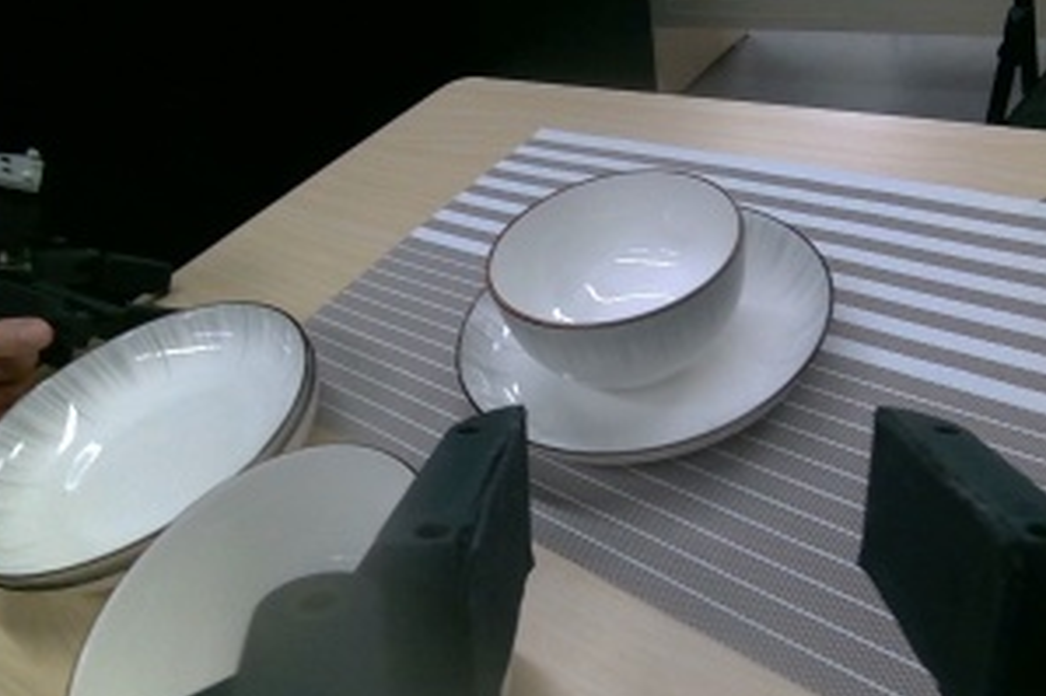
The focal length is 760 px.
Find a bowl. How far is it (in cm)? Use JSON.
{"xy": [613, 260], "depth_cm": 36.2}
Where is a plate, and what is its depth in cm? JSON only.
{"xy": [592, 424], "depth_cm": 35.1}
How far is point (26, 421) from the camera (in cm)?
40.2
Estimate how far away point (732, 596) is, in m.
0.287
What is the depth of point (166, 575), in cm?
23.8
